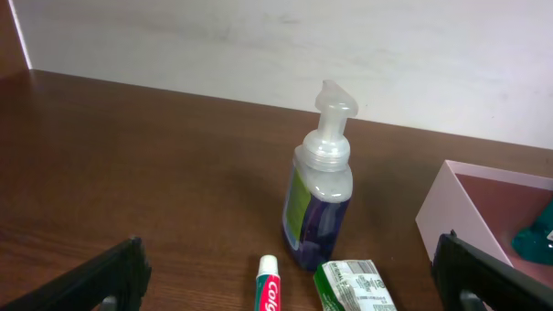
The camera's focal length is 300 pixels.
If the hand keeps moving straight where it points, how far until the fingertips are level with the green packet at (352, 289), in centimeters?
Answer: ~9.3 cm
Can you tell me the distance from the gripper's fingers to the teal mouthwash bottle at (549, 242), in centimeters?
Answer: ~36.8 cm
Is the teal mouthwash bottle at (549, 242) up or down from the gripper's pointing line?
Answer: Down
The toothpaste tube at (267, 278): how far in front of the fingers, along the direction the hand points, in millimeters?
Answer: ~105 mm
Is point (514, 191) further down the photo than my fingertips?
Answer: No
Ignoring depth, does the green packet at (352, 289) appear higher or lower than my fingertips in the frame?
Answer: Lower
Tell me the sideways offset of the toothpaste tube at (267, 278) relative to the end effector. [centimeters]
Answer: Left: 2.2 cm
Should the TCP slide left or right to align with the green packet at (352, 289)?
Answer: Right
